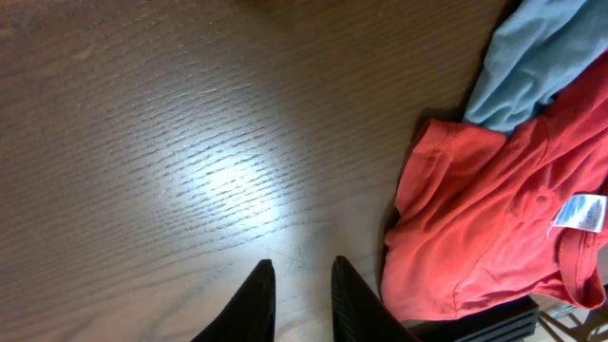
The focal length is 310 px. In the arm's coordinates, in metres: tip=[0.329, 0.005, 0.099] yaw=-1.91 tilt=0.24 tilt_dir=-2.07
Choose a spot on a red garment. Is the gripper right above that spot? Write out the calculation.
Red garment: pixel (488, 184)
Going straight down, the gripper lands at: (260, 147)
Gap right in the image ≈ 0.151 m
Gap up in the image ≈ -0.028 m
Image right, in the arm's axes = (cos(yaw), sin(yaw)) = (cos(-1.91), sin(-1.91)) = (-0.333, -0.943)
Image up, in the arm's axes = (-sin(yaw), cos(yaw)) = (0.943, -0.333)
Move = gap right × image right + gap up × image up = 0.151 × (-0.333, -0.943) + (-0.028) × (0.943, -0.333) = (-0.077, -0.133) m
Goal = tip + move = (0.329, 0.005) + (-0.077, -0.133) = (0.252, -0.128) m
Length of the move = √((-0.077)² + (-0.133)²) = 0.154 m
Lined up (within 0.02 m)? 0.154 ≥ 0.02, so no
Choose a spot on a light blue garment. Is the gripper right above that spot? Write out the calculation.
Light blue garment: pixel (549, 39)
Going straight down, the gripper lands at: (260, 147)
Gap right in the image ≈ 0.180 m
Gap up in the image ≈ 0.062 m
Image right, in the arm's axes = (cos(yaw), sin(yaw)) = (cos(-1.91), sin(-1.91)) = (-0.333, -0.943)
Image up, in the arm's axes = (-sin(yaw), cos(yaw)) = (0.943, -0.333)
Move = gap right × image right + gap up × image up = 0.180 × (-0.333, -0.943) + 0.062 × (0.943, -0.333) = (-0.001, -0.190) m
Goal = tip + move = (0.329, 0.005) + (-0.001, -0.190) = (0.328, -0.185) m
Length of the move = √((-0.001)² + (-0.190)²) = 0.190 m
Lined up (within 0.02 m)? 0.190 ≥ 0.02, so no
